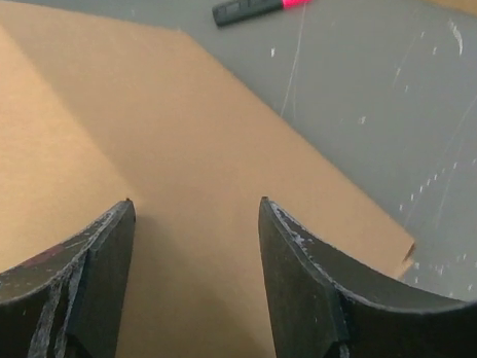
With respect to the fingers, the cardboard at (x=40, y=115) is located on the left.
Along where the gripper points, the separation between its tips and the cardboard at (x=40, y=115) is 48 mm.
